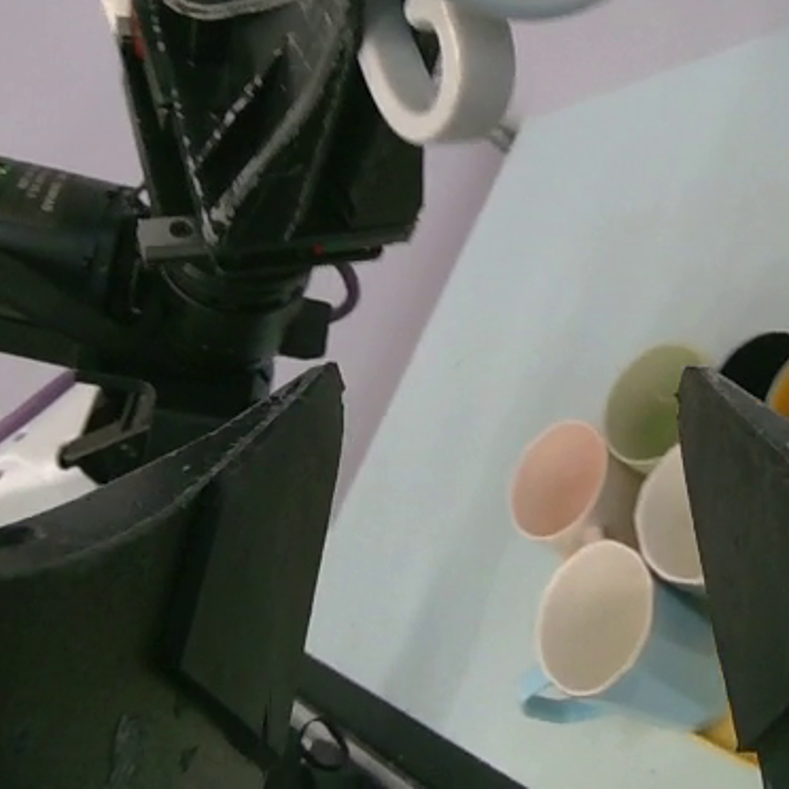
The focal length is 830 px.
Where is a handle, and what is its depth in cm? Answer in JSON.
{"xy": [537, 692], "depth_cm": 46.6}
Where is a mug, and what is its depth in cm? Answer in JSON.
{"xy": [622, 645], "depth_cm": 45.0}
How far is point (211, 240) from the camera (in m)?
0.217
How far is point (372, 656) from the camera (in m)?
0.751
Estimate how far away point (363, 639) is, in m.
0.773
